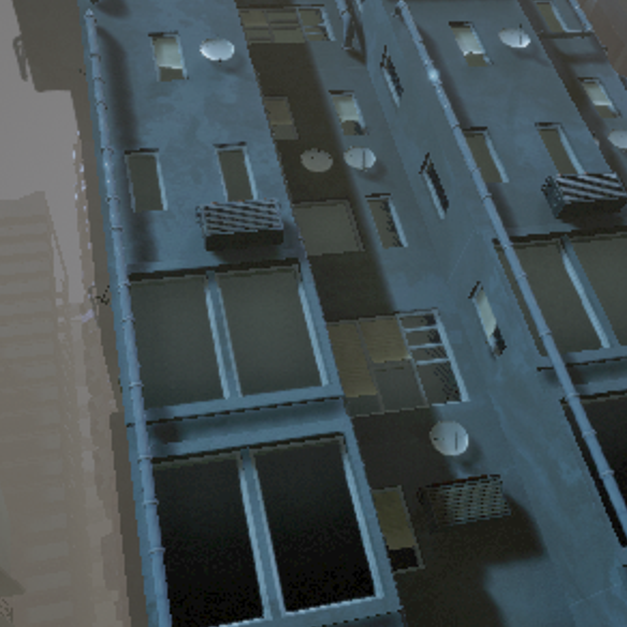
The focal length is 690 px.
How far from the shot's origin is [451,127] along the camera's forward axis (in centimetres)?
1272

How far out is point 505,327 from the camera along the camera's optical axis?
11.1 m

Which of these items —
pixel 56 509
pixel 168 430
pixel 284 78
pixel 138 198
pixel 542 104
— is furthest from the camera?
pixel 56 509

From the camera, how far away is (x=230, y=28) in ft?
46.0

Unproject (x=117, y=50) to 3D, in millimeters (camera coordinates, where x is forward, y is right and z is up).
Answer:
(13234, -3615, 4669)

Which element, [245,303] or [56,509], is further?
[56,509]

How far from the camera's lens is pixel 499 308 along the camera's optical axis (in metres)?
11.3

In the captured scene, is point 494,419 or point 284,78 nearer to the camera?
point 494,419

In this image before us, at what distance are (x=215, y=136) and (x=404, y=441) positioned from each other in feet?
20.1

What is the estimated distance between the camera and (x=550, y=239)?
476 inches

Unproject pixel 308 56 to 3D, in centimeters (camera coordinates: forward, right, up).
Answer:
(1630, -16, 555)

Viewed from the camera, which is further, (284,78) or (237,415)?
(284,78)

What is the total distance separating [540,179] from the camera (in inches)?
503

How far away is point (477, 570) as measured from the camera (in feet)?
32.8

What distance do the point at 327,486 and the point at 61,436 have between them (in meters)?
70.7

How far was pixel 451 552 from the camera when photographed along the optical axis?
10.1m

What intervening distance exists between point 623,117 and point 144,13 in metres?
10.6

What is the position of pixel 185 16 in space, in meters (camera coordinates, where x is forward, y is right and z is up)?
(14.06, -2.48, 5.56)

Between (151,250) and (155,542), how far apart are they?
472 centimetres

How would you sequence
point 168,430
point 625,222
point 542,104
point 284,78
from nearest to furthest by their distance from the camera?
point 168,430
point 625,222
point 542,104
point 284,78

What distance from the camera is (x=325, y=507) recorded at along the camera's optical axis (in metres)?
8.83

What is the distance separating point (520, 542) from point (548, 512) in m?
0.64

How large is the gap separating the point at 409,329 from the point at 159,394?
4.97 metres
